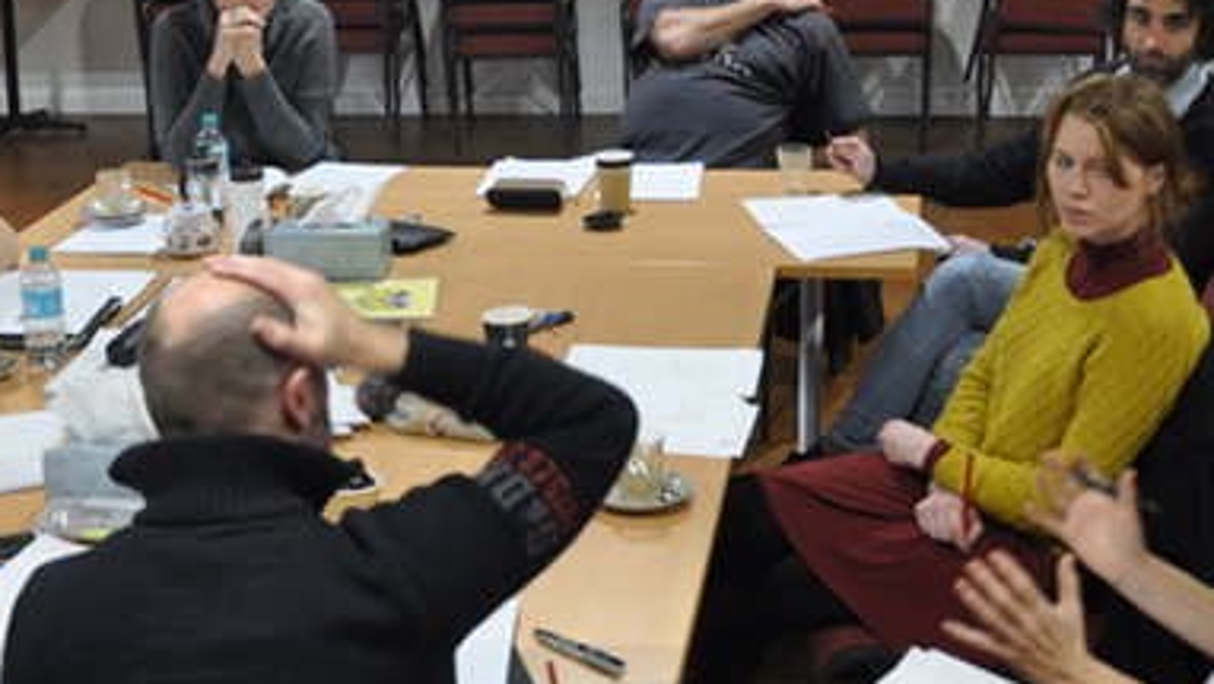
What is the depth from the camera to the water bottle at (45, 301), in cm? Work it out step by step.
Opposite edges: (39, 246), (45, 372)
Actual size across the line of sight ≈ 21.7 cm
Size in pixels = √((45 - 39)² + (372 - 246)²) = 126 px
Focal length ≈ 1780 px
Depth = focal length · actual size / size in pixels = 1780 · 21.7 / 126 = 306.6 cm
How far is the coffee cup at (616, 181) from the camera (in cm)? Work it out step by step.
Opposite edges: (614, 148), (614, 212)
Actual size across the line of sight ≈ 13.9 cm
Size in pixels = 212 - 148 = 64 px
Depth = focal length · actual size / size in pixels = 1780 · 13.9 / 64 = 386.6 cm
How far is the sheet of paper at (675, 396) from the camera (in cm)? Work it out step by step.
Opposite edges: (565, 360), (763, 365)
Actual size across the line of sight ≈ 32.2 cm
Size in pixels = √((763 - 565)² + (365 - 360)²) = 198 px
Depth = focal length · actual size / size in pixels = 1780 · 32.2 / 198 = 289.5 cm
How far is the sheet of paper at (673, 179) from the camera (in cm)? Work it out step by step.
Opposite edges: (631, 181), (703, 181)
Actual size across the line of sight ≈ 16.9 cm
Size in pixels = 703 - 631 = 72 px
Depth = focal length · actual size / size in pixels = 1780 · 16.9 / 72 = 417.8 cm
